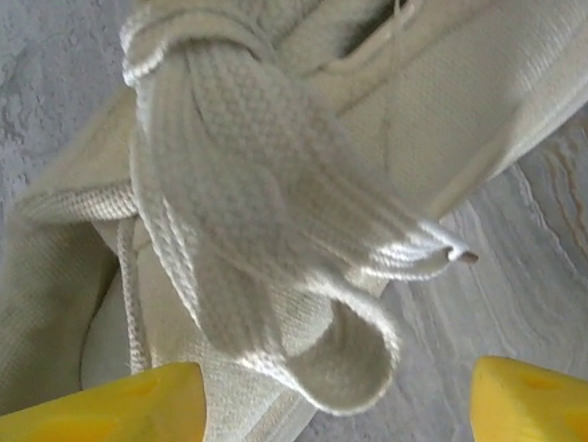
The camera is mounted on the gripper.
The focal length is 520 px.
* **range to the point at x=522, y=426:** 7.0 centimeters.
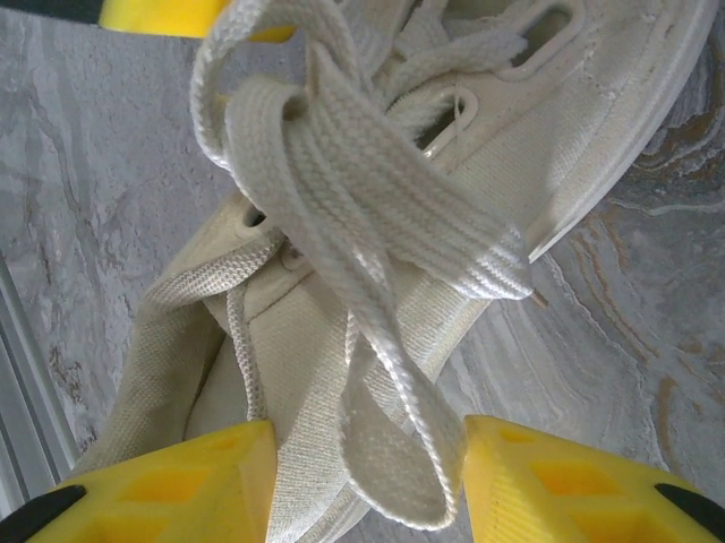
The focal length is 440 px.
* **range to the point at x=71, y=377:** 24.0 centimeters.
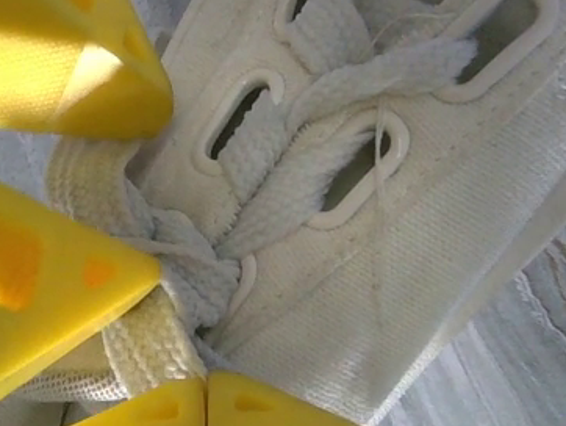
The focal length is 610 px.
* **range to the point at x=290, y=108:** 11.0 centimeters.
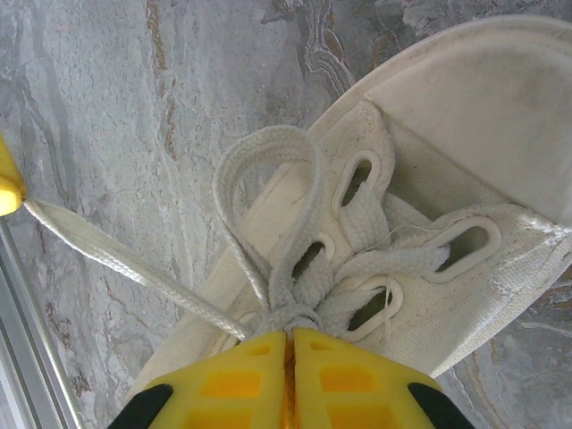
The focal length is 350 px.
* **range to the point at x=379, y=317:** 10.0 centimeters.
